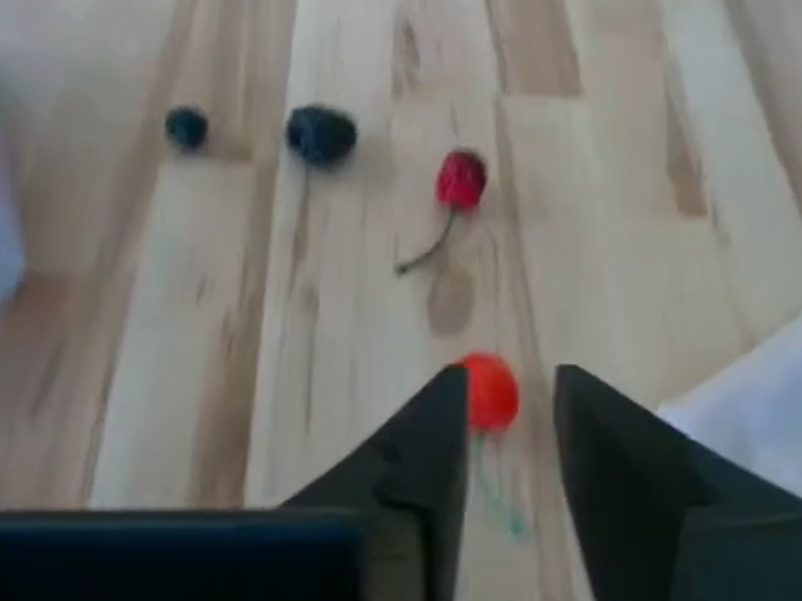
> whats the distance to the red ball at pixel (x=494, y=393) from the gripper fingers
7.7cm, roughly.
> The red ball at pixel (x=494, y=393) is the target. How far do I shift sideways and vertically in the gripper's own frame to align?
The gripper should go 0.2cm to the left and 3.8cm down.
